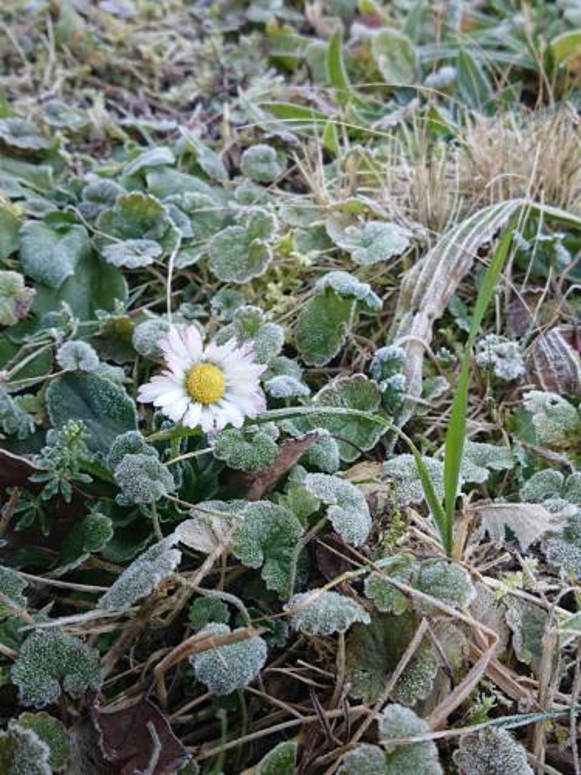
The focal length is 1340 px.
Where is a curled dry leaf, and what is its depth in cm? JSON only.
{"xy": [516, 521], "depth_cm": 26.8}
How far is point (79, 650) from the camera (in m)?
0.248
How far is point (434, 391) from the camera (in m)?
0.308
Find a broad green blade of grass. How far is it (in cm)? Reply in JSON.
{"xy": [462, 389], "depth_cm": 24.0}
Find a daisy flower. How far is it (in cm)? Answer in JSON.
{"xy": [205, 382], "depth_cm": 26.4}
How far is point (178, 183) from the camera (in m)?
0.354
